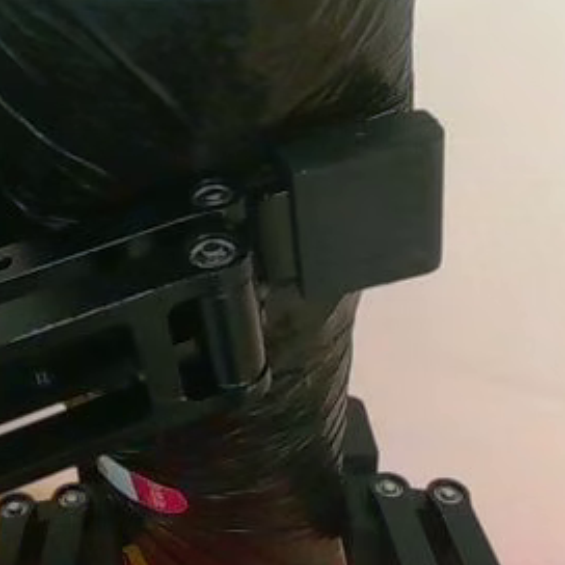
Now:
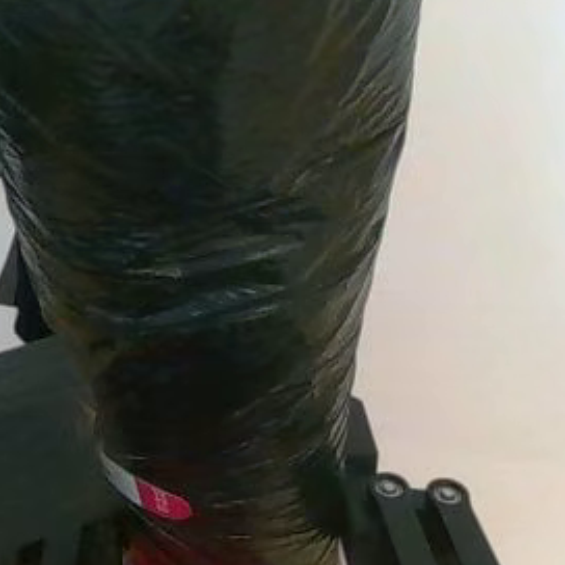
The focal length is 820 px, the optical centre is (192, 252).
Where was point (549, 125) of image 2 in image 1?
out of view
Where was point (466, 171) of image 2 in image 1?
out of view
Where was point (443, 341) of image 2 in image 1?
out of view
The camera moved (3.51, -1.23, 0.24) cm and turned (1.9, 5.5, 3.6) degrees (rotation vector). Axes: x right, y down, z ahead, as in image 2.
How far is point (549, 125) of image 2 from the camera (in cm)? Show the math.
Match in image 1: out of view, so can't triangulate
Depth ~ 22.0 cm
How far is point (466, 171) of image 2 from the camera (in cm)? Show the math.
Match in image 1: out of view, so can't triangulate
Depth ~ 23.1 cm
